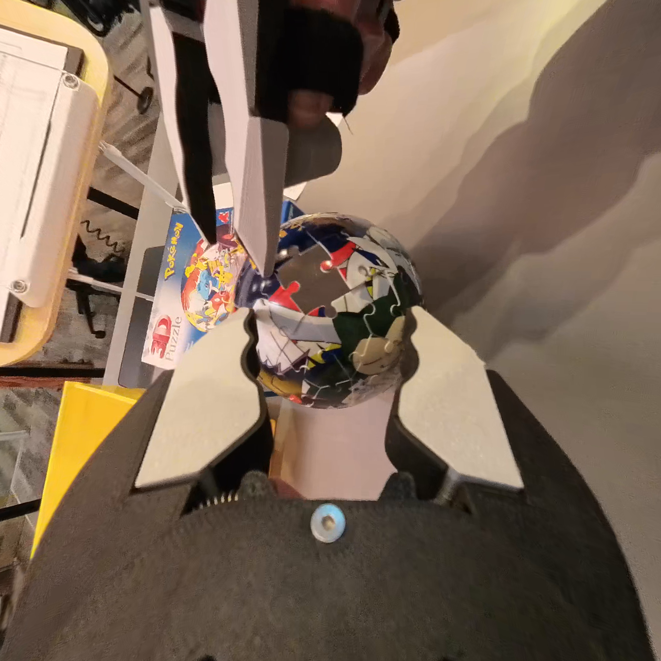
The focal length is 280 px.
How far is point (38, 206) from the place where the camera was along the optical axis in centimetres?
23.8

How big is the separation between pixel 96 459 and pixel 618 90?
326 mm

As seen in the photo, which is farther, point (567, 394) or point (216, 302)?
point (216, 302)

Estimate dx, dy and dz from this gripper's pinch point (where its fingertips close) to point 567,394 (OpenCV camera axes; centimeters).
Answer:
(14.8, 5.0, 3.0)

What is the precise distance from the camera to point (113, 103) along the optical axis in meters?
3.061

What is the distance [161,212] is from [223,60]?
51.0 centimetres

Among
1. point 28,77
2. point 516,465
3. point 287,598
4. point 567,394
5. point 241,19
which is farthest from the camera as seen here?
point 28,77

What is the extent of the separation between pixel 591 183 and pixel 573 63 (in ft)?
0.309

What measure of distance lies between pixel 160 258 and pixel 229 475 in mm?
528

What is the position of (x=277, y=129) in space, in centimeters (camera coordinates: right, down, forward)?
(-1.9, -7.3, 10.1)

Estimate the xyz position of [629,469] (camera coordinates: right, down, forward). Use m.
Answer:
(0.166, 0.077, 0.154)

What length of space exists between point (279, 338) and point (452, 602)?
0.110m

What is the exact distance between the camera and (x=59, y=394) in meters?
2.598

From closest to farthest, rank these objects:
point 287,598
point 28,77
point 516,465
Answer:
1. point 287,598
2. point 516,465
3. point 28,77

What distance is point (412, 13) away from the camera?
275mm

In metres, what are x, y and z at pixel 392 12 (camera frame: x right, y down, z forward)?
(0.031, -0.158, 0.138)

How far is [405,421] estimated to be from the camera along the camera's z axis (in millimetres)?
72

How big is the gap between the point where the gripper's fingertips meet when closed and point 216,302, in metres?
0.195

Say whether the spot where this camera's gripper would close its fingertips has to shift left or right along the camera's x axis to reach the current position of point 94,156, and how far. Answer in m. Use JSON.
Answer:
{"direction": "left", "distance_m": 0.236}

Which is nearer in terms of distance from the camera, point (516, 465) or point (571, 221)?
point (516, 465)

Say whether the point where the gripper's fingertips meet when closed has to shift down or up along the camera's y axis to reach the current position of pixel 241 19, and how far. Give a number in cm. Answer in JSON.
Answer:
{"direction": "up", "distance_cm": 8.3}

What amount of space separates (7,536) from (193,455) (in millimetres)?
4387

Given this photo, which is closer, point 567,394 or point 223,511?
point 223,511

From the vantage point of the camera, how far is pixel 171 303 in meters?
0.331

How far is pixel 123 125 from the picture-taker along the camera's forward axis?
9.183 ft

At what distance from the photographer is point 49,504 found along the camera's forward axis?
0.340 m

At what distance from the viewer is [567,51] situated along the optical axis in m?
0.199
